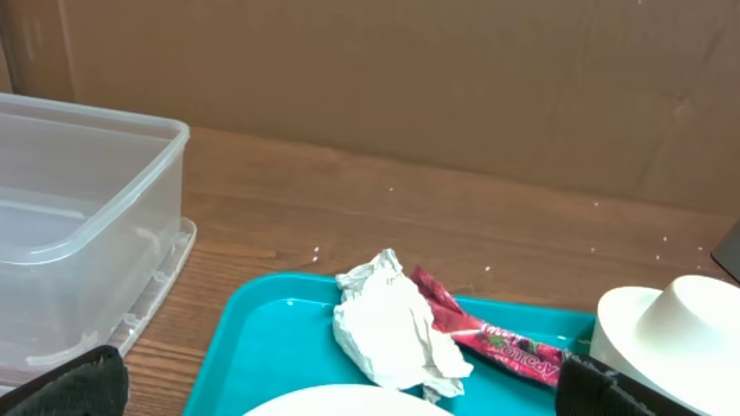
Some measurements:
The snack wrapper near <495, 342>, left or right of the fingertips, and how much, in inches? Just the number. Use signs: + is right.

+4.0

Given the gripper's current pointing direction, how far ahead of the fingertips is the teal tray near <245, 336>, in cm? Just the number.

17.0

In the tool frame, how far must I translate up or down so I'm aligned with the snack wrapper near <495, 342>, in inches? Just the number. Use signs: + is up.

-5.5

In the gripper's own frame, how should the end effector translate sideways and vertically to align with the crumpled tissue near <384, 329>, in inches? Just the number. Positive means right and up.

[+1.1, -4.9]

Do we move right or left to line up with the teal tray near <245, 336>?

left

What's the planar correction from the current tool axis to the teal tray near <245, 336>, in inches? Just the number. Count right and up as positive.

[-2.6, -5.6]

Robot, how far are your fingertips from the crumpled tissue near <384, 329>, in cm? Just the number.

20.4

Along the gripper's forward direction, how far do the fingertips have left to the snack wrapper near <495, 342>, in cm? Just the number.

16.0

